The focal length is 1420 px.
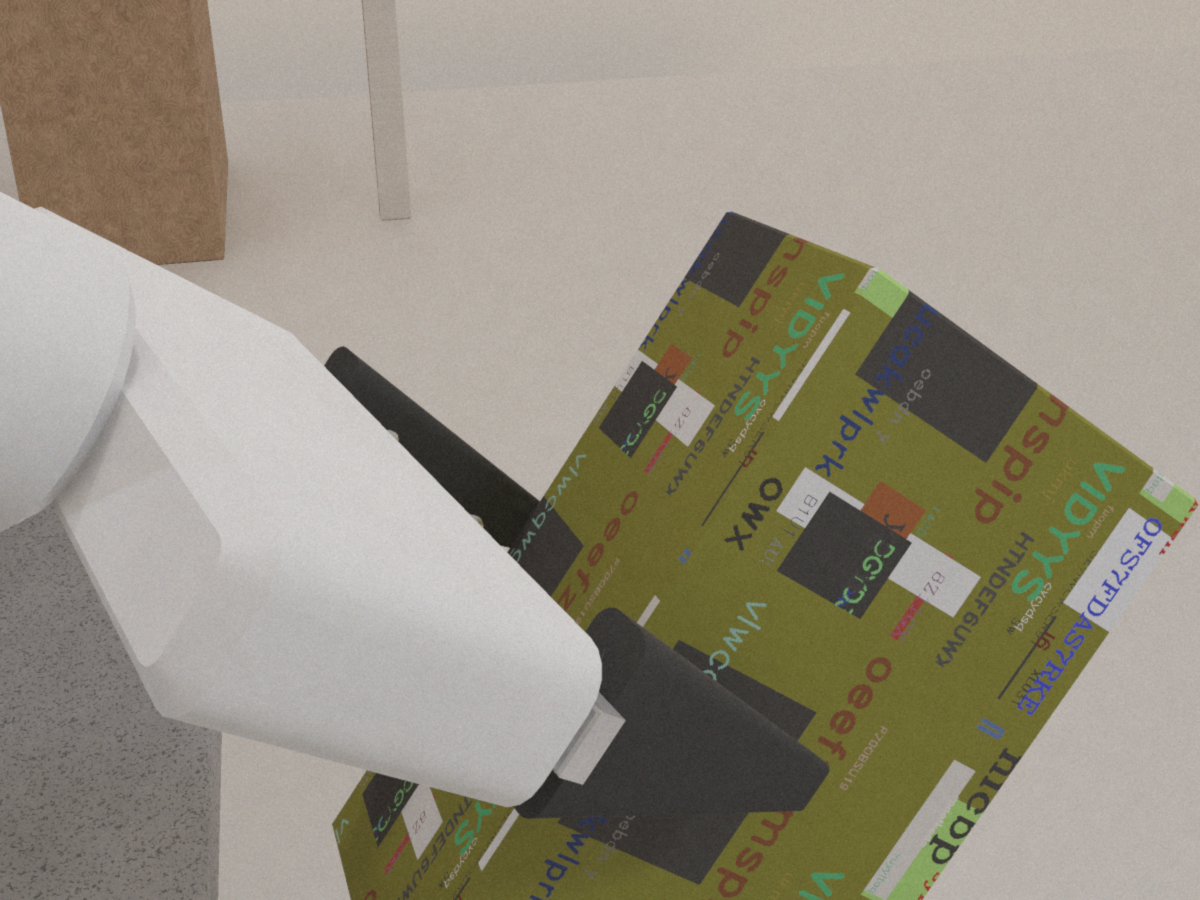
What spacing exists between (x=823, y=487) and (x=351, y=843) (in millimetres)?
139

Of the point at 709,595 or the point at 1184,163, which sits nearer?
the point at 709,595

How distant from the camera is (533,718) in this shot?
0.617 feet

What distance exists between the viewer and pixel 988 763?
297mm

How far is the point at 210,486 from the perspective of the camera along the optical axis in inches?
6.65

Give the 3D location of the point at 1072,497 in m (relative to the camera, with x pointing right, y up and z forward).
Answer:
(0.094, -0.009, 0.282)

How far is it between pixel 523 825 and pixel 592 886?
0.021m

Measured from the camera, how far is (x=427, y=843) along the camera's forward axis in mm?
289

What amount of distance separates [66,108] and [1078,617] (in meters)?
2.829

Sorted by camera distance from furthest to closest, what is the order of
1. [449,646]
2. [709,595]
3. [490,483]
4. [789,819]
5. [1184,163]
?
[1184,163]
[490,483]
[789,819]
[709,595]
[449,646]

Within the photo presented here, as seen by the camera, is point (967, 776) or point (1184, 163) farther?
point (1184, 163)

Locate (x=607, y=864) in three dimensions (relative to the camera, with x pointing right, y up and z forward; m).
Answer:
(0.001, -0.080, 0.275)

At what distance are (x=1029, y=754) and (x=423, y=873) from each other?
1.311 metres

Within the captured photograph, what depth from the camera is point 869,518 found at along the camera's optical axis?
0.882ft

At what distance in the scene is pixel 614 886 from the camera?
27.7 cm

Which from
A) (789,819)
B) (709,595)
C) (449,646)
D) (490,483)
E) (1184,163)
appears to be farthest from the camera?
(1184,163)

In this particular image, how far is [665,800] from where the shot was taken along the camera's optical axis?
22.7 cm

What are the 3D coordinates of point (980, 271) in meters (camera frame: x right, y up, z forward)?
(0.765, 0.359, 2.852)

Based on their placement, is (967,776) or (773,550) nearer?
(773,550)

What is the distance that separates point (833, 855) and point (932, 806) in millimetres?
24

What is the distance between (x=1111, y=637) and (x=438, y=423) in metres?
1.529

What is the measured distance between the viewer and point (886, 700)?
0.283 meters

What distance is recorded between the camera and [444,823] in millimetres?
287
